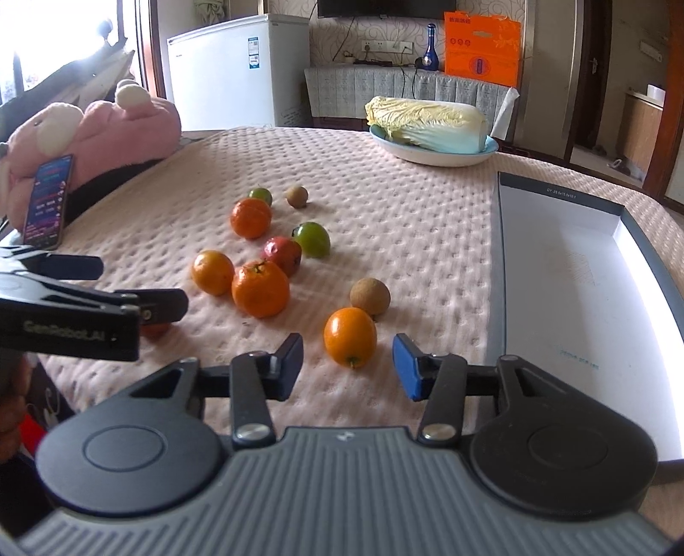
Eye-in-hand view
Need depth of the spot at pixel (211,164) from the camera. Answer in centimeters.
44.5 centimeters
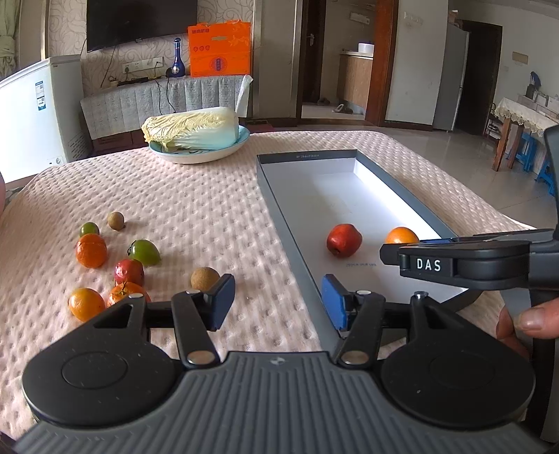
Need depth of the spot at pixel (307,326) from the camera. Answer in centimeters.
20.2 centimeters
